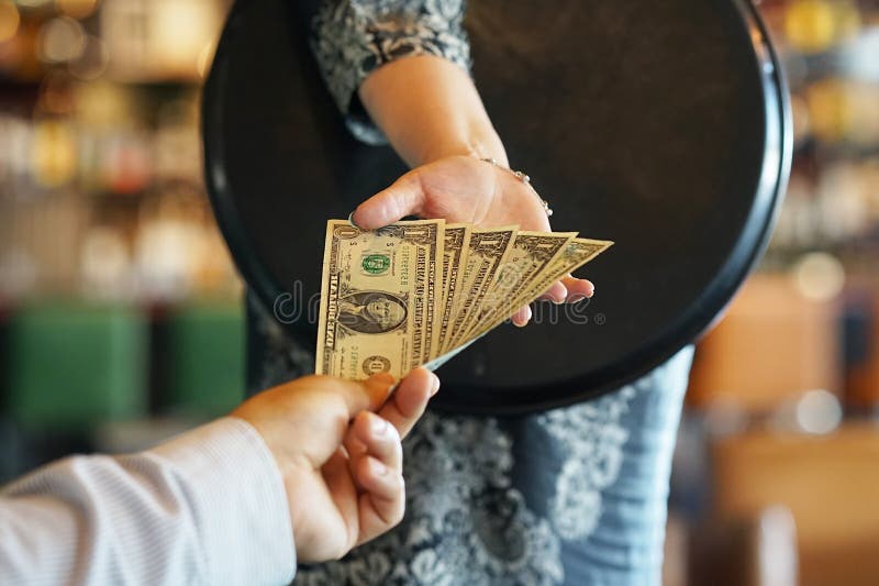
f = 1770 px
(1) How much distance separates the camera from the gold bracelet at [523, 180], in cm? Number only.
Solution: 123.3
